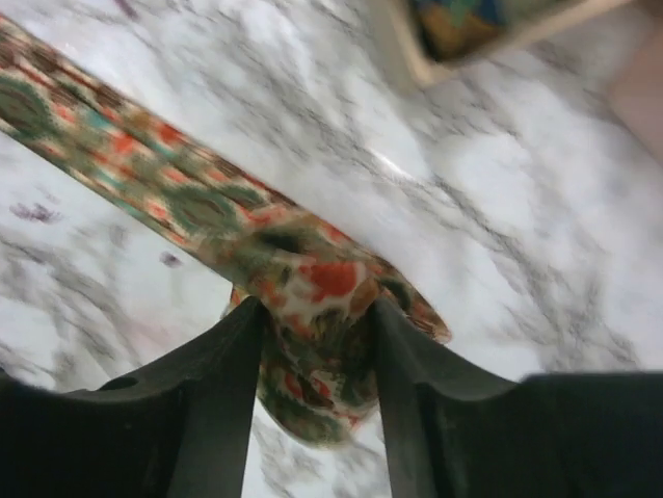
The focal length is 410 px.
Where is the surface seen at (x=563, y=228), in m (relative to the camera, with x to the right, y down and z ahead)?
(0.145, -0.013, 0.252)

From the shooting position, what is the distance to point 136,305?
259mm

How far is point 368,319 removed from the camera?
13.4cm

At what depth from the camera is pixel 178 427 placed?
0.207ft

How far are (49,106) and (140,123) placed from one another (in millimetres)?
49

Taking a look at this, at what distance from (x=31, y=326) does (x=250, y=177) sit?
6.87 inches

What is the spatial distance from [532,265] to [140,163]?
0.245 metres

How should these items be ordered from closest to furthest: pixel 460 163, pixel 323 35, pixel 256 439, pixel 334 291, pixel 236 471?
pixel 236 471
pixel 334 291
pixel 323 35
pixel 460 163
pixel 256 439

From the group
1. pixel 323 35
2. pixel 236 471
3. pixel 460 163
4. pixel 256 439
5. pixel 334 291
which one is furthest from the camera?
pixel 256 439

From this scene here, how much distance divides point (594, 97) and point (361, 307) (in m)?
0.202

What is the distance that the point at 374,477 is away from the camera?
300mm

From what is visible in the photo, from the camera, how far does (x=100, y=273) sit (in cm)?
25.3

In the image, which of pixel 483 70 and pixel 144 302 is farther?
pixel 144 302

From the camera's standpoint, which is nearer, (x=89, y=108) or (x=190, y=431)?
(x=190, y=431)

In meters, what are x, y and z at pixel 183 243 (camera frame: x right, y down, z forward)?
(-0.089, -0.003, 0.247)

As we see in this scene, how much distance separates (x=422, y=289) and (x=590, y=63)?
16.1 centimetres

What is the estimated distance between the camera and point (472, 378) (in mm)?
73

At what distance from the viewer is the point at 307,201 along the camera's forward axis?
0.799ft

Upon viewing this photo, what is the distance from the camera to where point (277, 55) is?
22.2cm

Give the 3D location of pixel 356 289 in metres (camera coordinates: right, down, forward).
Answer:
(0.008, 0.013, 0.134)

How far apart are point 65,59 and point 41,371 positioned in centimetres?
19.8

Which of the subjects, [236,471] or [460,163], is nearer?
[236,471]

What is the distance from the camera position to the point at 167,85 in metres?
0.224
